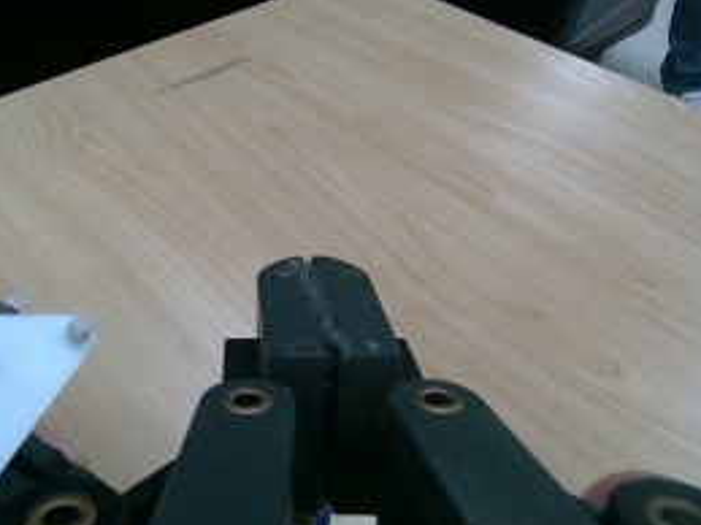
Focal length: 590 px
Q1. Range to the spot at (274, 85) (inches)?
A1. I'd estimate 17.5 in.

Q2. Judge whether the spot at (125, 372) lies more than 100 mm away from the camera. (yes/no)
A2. yes

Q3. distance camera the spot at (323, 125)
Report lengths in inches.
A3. I'd estimate 16.1 in.

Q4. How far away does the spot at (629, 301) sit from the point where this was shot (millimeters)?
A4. Looks like 318 mm.

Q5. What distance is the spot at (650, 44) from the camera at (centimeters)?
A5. The camera is 170.9 cm from the spot at (650, 44).

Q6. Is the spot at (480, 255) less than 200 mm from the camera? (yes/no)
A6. no

